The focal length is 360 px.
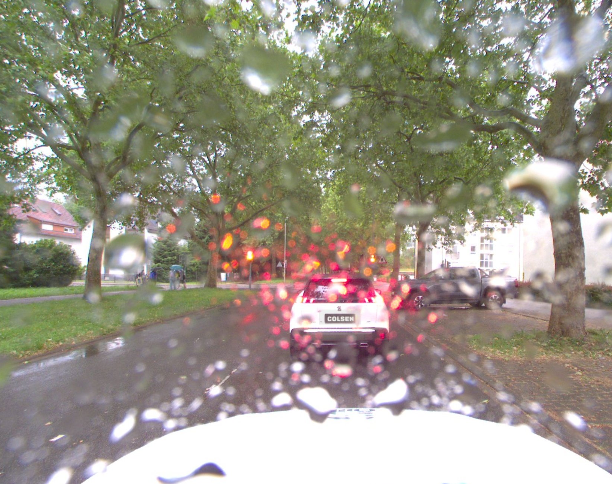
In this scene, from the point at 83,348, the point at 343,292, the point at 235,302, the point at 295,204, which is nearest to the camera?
the point at 343,292

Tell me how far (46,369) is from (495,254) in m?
55.9

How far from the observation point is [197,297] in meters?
20.1

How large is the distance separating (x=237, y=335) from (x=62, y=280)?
28.9 m

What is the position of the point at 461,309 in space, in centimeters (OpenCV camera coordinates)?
(665, 282, 1462)

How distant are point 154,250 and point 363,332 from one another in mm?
49421

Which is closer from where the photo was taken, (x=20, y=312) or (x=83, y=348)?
(x=83, y=348)

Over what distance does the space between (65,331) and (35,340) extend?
1452 mm

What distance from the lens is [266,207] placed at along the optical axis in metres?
32.0

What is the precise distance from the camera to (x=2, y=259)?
92.2 ft

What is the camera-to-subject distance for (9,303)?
49.8 feet

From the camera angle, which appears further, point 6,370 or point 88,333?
point 88,333

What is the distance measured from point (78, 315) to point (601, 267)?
1096 inches

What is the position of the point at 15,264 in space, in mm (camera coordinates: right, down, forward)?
(-21098, 1737, 28911)

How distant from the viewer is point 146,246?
52606mm

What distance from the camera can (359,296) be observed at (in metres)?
6.03

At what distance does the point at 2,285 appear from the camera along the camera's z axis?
27.8m

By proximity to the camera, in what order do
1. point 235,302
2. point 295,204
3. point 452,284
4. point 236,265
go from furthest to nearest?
point 236,265
point 295,204
point 235,302
point 452,284

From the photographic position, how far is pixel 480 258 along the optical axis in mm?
51924

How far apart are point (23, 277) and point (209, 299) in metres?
20.1

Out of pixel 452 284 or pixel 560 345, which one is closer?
pixel 560 345

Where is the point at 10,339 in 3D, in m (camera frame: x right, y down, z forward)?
(-6.01, 2.01, 7.98)

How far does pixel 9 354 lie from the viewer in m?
6.76
